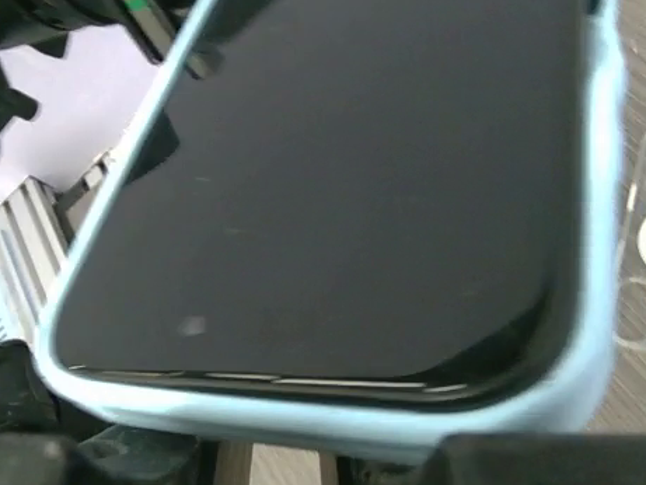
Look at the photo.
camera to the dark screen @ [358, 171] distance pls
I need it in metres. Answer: 0.075 m
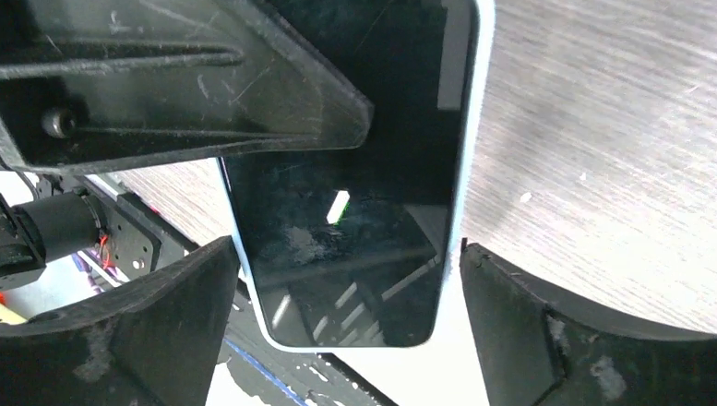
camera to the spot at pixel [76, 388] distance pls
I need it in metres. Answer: 0.063 m
